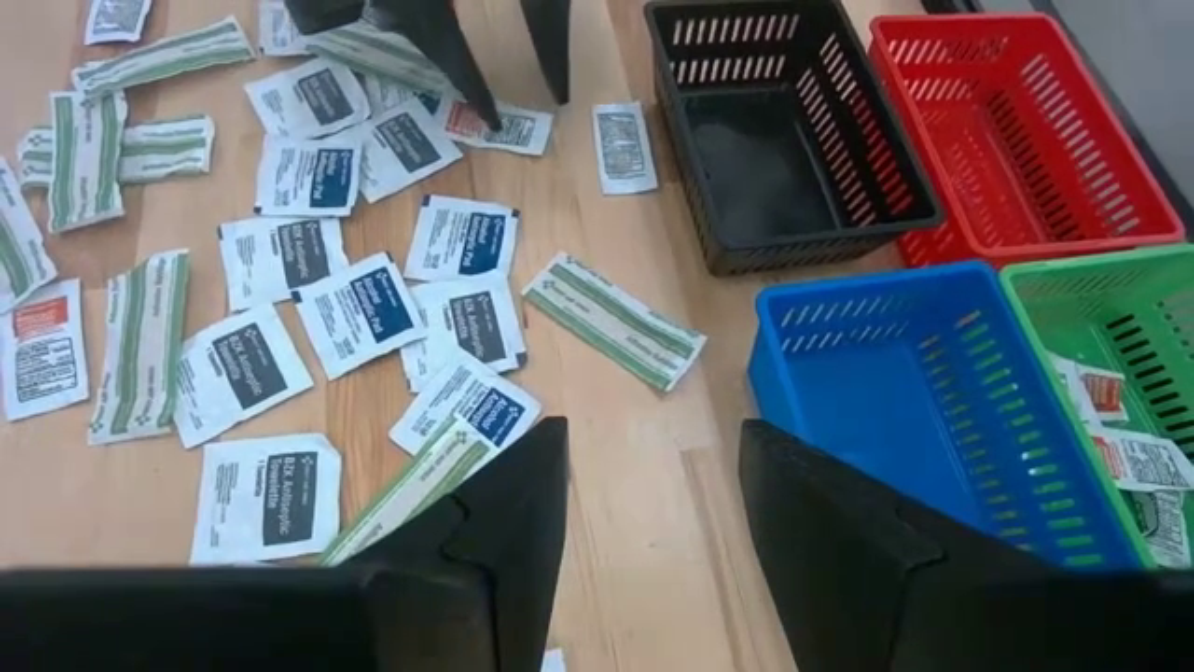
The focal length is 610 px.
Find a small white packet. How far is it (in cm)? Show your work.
Pixel: (267, 519)
Endpoints: (198, 502), (338, 494)
Size in pixels = sqrt((338 - 198)^2 + (502 - 494)^2) = 140 px
Physical size: about 5.6 cm
Depth = focal length * physical size / size in pixels = 610 * 5.6 / 140 = 24.4 cm
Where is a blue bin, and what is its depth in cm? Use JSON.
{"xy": [898, 374], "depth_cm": 30.1}
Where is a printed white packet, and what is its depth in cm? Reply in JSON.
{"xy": [243, 372], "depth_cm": 27.1}
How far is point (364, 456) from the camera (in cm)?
26.2
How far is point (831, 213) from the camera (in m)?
0.34
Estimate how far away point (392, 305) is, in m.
0.29
